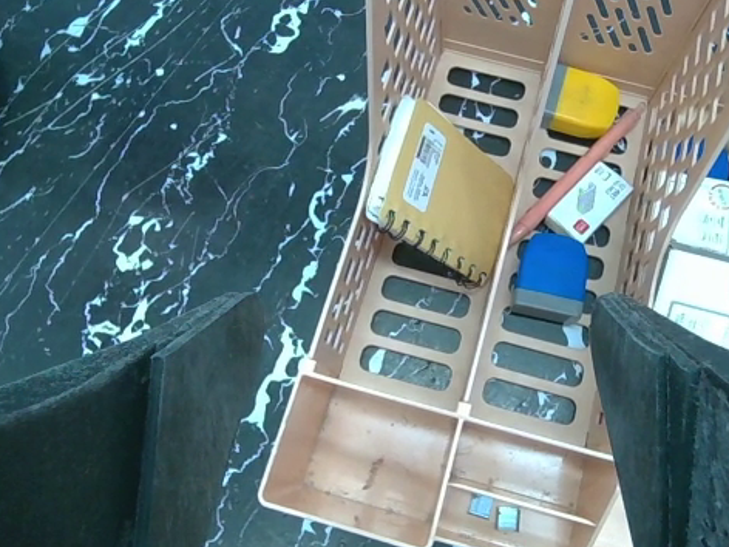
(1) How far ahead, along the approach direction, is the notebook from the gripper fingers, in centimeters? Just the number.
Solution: 16.9
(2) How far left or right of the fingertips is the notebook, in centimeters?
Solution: 0.3 to the right
